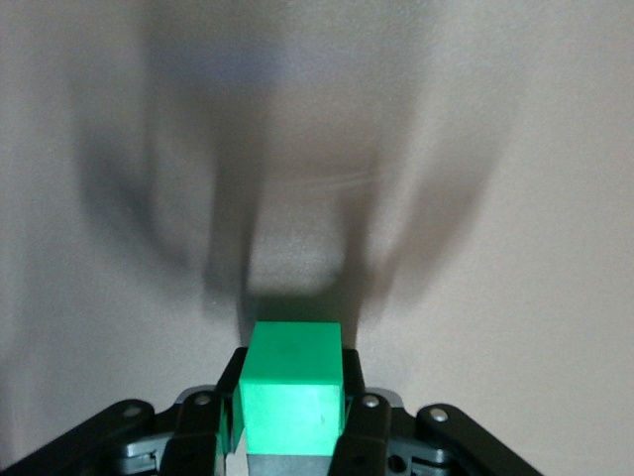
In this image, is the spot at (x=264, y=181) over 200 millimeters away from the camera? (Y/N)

N.

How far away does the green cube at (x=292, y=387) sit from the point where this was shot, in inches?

5.1

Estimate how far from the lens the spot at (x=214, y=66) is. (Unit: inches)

4.9

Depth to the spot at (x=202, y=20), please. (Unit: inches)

4.7

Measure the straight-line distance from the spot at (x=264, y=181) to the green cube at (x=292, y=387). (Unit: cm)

7.2

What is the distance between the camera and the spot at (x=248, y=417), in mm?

131

